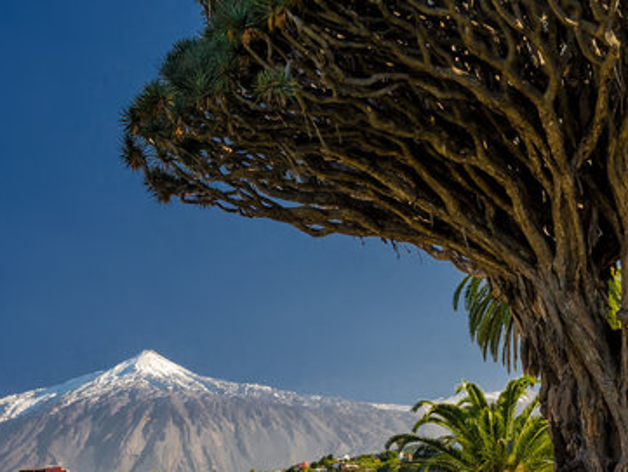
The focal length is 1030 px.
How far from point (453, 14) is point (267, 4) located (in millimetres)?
2035

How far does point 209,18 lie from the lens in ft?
47.4

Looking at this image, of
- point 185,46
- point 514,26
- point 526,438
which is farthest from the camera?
point 526,438

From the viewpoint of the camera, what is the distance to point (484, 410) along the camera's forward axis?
20.9 metres

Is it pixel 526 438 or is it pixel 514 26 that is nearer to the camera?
pixel 514 26

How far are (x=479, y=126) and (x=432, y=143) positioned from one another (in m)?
0.74

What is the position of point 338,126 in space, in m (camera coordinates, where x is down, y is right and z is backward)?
(-1.29, 0.28, -12.08)

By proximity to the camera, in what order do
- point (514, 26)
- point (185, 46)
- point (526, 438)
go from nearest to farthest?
point (514, 26)
point (185, 46)
point (526, 438)

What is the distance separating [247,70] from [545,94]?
354cm

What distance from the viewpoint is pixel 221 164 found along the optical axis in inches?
525

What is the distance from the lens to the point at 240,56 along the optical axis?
12.2 m

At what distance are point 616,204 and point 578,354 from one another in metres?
1.76

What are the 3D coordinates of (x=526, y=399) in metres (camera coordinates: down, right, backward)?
(3.55, 4.61, -22.92)

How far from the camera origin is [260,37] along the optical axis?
1186 centimetres

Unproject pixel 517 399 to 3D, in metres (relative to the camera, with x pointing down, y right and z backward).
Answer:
(3.22, 4.01, -20.77)

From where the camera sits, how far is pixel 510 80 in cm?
1147

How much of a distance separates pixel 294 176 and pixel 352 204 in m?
0.83

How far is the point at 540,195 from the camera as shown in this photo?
41.7 feet

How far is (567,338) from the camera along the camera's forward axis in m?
11.9

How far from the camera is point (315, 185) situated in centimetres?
1306

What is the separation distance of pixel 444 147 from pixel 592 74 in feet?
6.50

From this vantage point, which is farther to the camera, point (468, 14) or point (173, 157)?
point (173, 157)
